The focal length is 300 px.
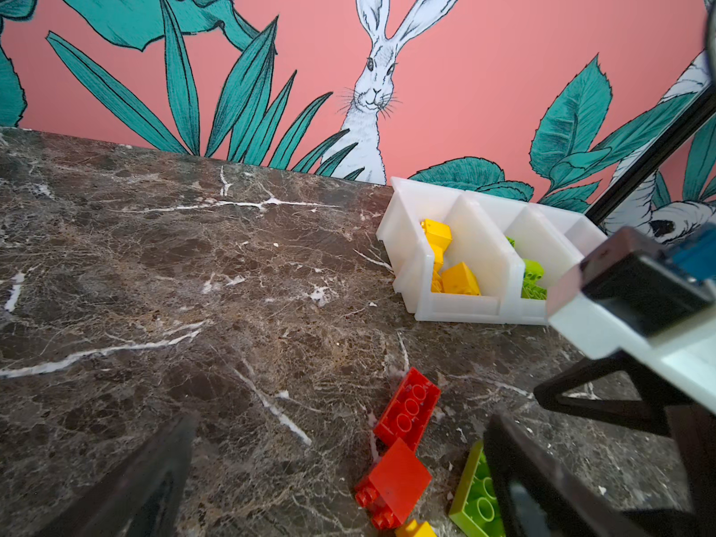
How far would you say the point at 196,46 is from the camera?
0.372m

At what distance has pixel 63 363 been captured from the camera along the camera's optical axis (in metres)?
0.210

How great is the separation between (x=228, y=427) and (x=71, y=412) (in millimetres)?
105

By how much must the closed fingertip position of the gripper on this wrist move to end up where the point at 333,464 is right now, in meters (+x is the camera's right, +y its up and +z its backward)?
(-0.012, -0.091, -0.136)

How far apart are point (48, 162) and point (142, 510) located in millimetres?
440

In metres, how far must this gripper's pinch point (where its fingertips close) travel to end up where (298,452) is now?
0.161

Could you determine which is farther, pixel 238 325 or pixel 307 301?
pixel 307 301

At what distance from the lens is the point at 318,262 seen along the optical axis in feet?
1.212

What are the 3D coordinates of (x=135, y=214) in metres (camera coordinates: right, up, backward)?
(-0.253, 0.057, -0.322)

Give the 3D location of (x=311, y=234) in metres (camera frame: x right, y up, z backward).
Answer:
(-0.064, 0.043, -0.399)

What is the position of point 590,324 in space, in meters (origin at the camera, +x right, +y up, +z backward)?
(0.095, -0.021, -0.132)

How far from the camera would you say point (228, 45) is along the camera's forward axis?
382mm

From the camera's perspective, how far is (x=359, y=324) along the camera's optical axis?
0.329 m

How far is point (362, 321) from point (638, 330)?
0.764 ft

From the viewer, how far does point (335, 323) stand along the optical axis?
0.318 metres

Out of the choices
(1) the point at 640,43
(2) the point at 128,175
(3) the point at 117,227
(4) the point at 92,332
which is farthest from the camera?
(1) the point at 640,43

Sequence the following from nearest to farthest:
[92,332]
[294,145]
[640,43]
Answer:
[92,332], [294,145], [640,43]

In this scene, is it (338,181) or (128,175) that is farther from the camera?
(338,181)

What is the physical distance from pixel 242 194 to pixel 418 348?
0.295m

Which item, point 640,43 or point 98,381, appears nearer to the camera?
point 98,381

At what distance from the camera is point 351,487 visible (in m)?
0.227

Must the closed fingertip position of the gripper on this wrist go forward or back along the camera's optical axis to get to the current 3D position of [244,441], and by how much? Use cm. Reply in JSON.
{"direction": "forward", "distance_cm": 12.4}

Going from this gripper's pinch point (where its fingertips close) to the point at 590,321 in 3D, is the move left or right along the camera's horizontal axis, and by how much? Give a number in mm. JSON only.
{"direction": "right", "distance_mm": 102}

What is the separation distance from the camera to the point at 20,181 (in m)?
0.298

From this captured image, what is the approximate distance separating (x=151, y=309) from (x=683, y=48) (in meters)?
0.924

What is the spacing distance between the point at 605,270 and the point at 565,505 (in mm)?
88

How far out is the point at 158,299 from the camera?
0.268 metres
